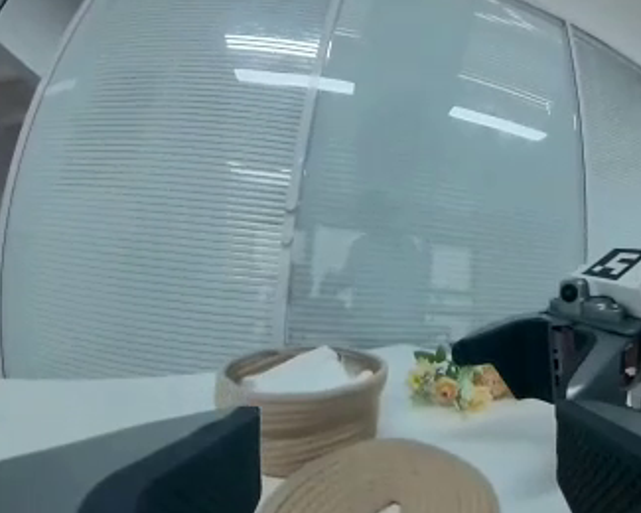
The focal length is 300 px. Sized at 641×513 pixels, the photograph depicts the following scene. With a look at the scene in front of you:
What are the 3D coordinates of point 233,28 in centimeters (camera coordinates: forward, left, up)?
(95.2, 35.6, 79.2)

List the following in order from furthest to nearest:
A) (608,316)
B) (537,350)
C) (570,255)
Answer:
(570,255) > (537,350) > (608,316)

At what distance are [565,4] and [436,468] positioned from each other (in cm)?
198.7

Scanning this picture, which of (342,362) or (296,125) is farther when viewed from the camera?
(296,125)

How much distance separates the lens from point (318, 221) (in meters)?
0.88

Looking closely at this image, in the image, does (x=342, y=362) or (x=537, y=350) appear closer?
(x=537, y=350)

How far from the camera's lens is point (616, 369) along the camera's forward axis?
0.389 feet

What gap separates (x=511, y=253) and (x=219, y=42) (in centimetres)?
125.0

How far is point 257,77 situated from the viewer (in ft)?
3.04

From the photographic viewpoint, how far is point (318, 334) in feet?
2.81

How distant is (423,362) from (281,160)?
2.306ft

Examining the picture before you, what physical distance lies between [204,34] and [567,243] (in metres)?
1.53

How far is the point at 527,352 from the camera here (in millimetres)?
236

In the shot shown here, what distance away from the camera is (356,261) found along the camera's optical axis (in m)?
0.86

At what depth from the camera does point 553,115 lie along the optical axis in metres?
0.88

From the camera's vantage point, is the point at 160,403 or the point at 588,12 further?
the point at 588,12

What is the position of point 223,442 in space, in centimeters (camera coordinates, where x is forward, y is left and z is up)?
(7.3, 2.8, -4.7)

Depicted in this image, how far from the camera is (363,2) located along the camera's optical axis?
0.94 metres

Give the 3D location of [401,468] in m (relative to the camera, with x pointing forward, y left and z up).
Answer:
(0.239, -0.064, -0.202)

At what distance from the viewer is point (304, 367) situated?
1.176ft

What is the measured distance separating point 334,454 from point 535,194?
1042 mm

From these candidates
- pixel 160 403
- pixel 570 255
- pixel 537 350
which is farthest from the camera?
pixel 570 255

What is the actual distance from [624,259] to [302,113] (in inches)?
36.14
